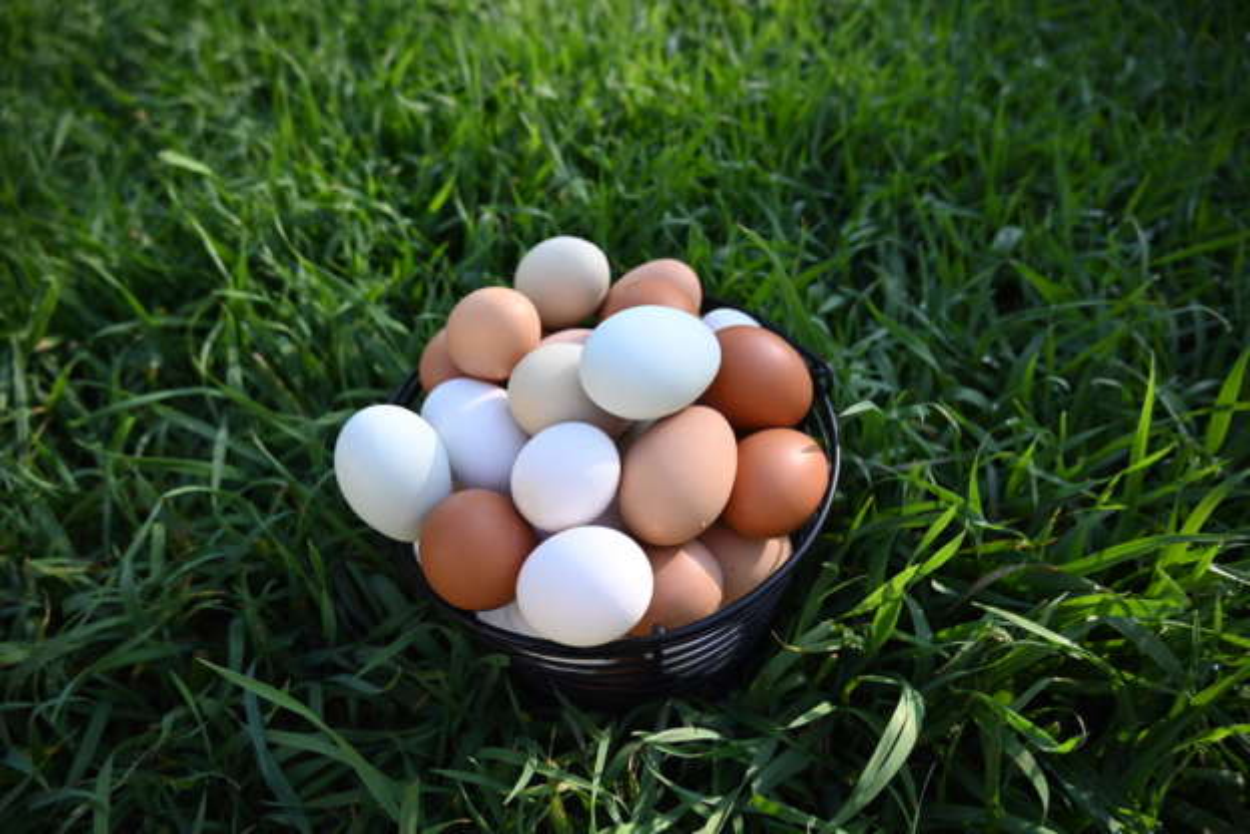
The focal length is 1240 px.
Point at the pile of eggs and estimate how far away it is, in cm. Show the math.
Location: (591, 454)
Endpoints: (335, 470), (808, 438)
Size in pixels = √((808 − 335)² + (470 − 438)²) = 474 px
True size ≈ 19.2 cm
Distance = focal length × true size / size in pixels = 1240 × 19.2 / 474 = 50.2 cm
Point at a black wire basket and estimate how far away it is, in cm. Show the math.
Location: (676, 648)
Endpoints: (523, 680), (836, 488)
Size in pixels = √((836 − 523)² + (680 − 488)²) = 367 px
True size ≈ 14.8 cm
Distance = focal length × true size / size in pixels = 1240 × 14.8 / 367 = 50.0 cm
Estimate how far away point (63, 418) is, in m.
0.668
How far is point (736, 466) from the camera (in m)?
0.508
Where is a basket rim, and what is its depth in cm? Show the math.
Location: (702, 624)
Endpoints: (477, 632), (838, 436)
Size in pixels = √((838 − 477)² + (632 − 436)²) = 411 px
True size ≈ 16.2 cm
Distance = focal length × true size / size in pixels = 1240 × 16.2 / 411 = 48.9 cm
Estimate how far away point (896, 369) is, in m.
0.633
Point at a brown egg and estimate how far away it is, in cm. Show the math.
Location: (678, 476)
Endpoints: (644, 540), (714, 411)
Size in pixels = √((714 − 644)² + (540 − 411)²) = 147 px
True size ≈ 5.8 cm
Distance = focal length × true size / size in pixels = 1240 × 5.8 / 147 = 48.9 cm
